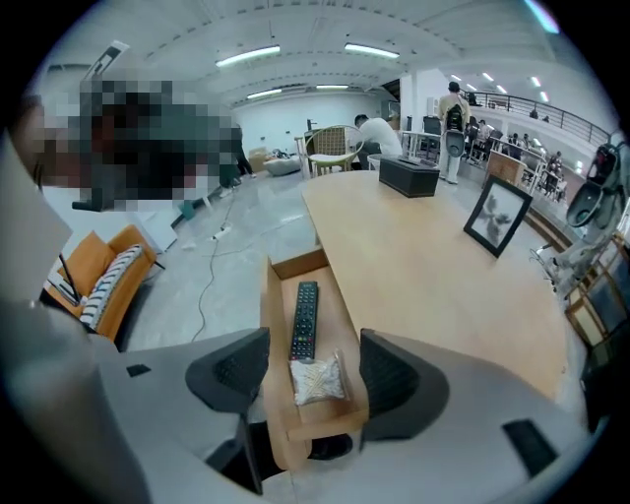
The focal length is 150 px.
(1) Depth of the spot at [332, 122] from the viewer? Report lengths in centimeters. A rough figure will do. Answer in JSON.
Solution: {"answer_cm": 476}
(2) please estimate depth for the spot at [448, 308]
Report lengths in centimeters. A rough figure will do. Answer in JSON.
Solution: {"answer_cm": 16}
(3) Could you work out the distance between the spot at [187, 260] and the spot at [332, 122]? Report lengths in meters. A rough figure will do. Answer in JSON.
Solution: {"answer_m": 6.76}
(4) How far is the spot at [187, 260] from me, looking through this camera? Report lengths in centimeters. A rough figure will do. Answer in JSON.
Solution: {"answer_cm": 110}
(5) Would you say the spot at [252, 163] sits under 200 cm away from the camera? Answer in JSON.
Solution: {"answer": false}
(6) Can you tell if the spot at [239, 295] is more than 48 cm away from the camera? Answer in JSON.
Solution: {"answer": true}
